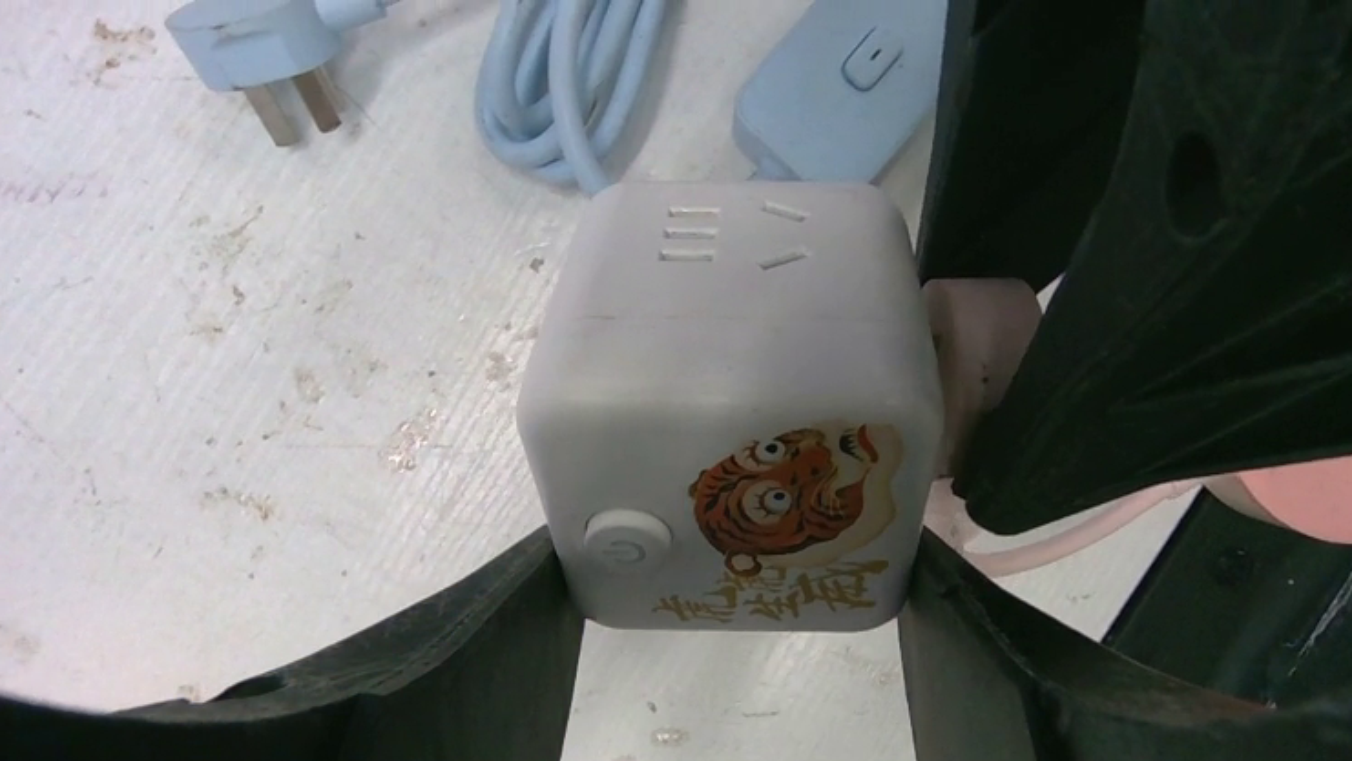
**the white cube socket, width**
Approx. 54 millimetres

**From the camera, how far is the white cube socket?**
Approx. 99 millimetres

